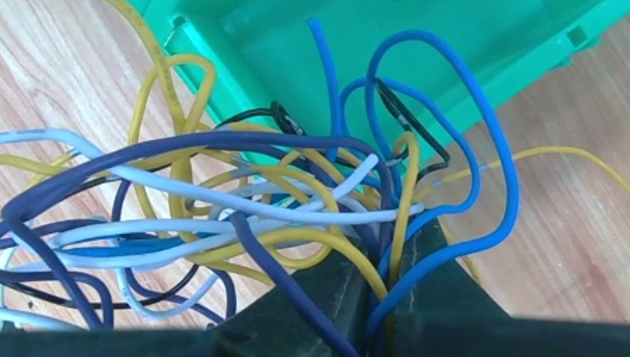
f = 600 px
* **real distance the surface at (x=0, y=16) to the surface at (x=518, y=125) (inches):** 10.5
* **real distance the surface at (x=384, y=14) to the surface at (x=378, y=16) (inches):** 0.1
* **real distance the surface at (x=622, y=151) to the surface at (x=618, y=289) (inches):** 2.9
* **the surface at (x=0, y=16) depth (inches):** 12.6
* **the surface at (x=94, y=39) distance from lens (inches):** 12.5
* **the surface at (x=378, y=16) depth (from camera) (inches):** 11.8
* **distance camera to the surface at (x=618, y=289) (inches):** 12.0
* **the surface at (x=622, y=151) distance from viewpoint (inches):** 11.7
